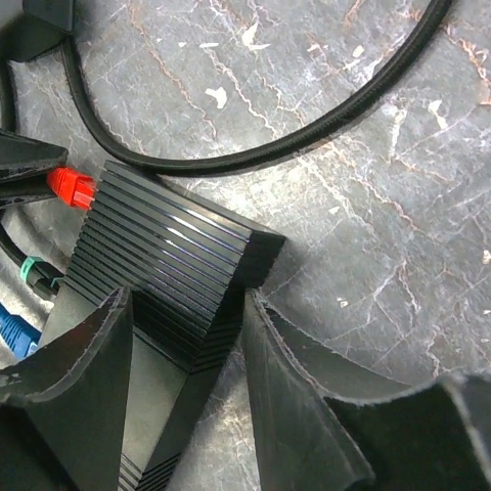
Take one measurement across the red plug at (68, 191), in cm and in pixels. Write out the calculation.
Physical span ≈ 1.4 cm
Opposite edges: (64, 202), (77, 172)
Span in pixels = √((77 − 64)² + (202 − 172)²) = 33 px
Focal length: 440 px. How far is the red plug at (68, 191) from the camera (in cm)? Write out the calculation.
Distance = focal length × physical span ÷ span in pixels = 440 × 1.4 ÷ 33 = 18.7 cm
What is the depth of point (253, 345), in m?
0.115
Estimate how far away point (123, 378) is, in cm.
11.4
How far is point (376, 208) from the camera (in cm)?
14.0
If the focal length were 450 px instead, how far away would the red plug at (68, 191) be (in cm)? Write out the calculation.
Distance = focal length × physical span ÷ span in pixels = 450 × 1.4 ÷ 33 = 19.1 cm
